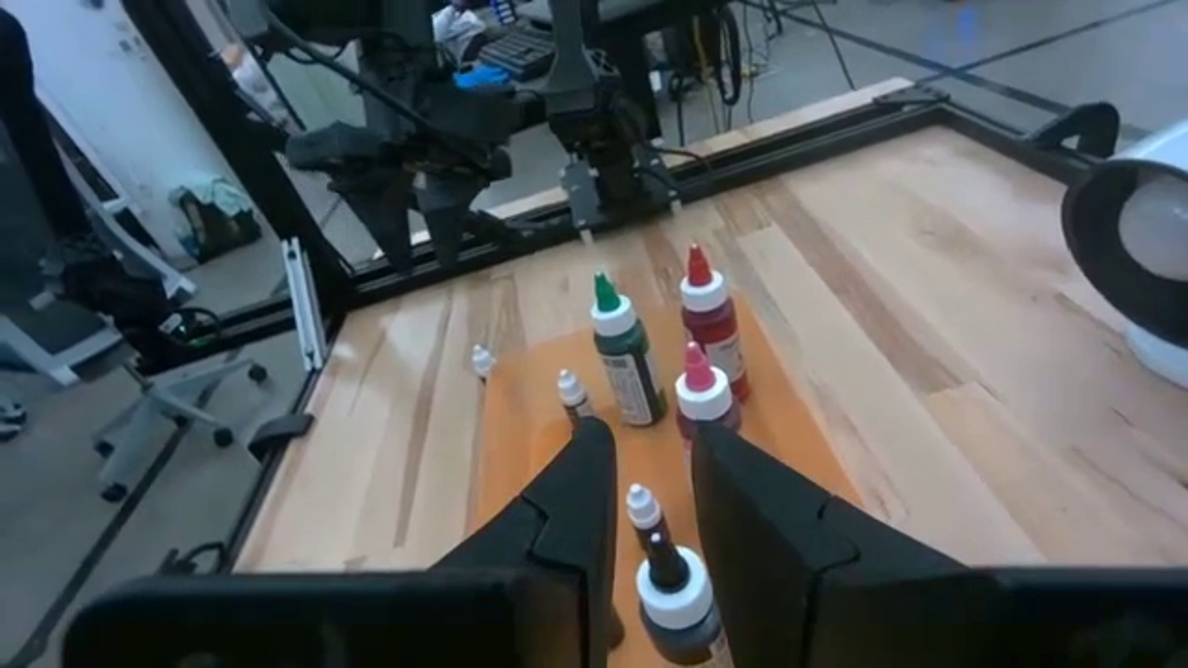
> Suppose the white cap at column 678, row 609 and the red-topped bottle at column 708, row 305 were aligned directly in front of the lens, one behind the other. Which would be hidden, the white cap at column 678, row 609 or the red-topped bottle at column 708, row 305?
(1) the red-topped bottle
(2) the white cap
(1) the red-topped bottle
> Assuming identical actual sizes, which would cover fewer pixels: the white cap at column 678, row 609 or the small bottle at column 620, row 336?
(1) the small bottle
(2) the white cap
(1) the small bottle
> If a banner gradually covered the image from the bottom up, which of the red-topped bottle at column 708, row 305 or the white cap at column 678, row 609 would be hidden first?
(1) the red-topped bottle
(2) the white cap
(2) the white cap
> Suppose the picture is drawn on a screen starting at its bottom row. Which shows up first, the small bottle at column 620, row 336 or the white cap at column 678, row 609?
(1) the white cap
(2) the small bottle
(1) the white cap
